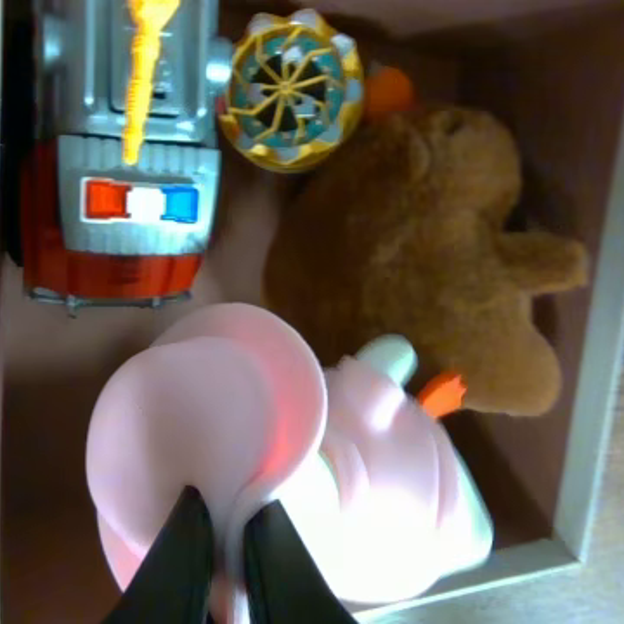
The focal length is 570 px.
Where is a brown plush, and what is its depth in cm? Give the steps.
Location: (396, 260)
Opposite edges: (294, 203), (567, 288)
Apparent span = √((567 − 294)² + (288 − 203)²) = 286 px
Physical span ≈ 9.5 cm
Distance = focal length × physical span / apparent span = 570 × 9.5 / 286 = 18.9 cm
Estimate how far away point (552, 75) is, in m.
0.207
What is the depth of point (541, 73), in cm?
21.2
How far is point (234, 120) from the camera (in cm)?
20.0
